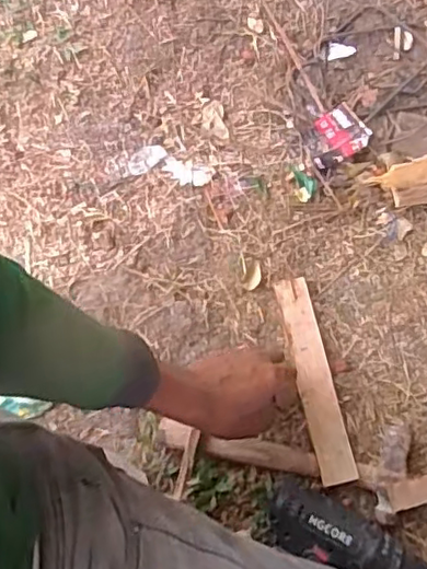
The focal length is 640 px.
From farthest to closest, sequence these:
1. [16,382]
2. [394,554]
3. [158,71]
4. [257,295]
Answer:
[158,71] > [257,295] > [394,554] > [16,382]

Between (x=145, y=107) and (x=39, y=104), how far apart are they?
0.490ft

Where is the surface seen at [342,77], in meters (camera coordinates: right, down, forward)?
(0.187, -0.303, 0.881)

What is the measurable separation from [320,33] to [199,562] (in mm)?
695

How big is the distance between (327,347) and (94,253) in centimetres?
31.8

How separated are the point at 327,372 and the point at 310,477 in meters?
0.110

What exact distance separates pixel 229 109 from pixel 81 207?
0.241 metres

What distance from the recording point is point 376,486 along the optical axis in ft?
2.344

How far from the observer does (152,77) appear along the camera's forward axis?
89.6 cm

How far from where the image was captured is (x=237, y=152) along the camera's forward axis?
0.863 m

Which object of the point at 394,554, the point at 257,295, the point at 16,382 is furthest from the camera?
the point at 257,295

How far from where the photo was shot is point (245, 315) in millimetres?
798

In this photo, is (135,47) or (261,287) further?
(135,47)

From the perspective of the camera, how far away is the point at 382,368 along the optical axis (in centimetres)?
76.3

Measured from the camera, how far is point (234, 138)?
86.8 centimetres

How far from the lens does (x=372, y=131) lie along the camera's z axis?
0.857 m

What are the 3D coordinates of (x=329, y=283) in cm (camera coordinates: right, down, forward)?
(14.6, -0.3, 80.5)

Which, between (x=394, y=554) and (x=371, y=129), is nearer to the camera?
(x=394, y=554)

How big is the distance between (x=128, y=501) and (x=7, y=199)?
487 mm

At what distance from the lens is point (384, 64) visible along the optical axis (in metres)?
0.882

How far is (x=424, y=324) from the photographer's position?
782 millimetres

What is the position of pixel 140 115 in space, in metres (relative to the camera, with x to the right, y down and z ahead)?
(-0.104, -0.242, 0.896)
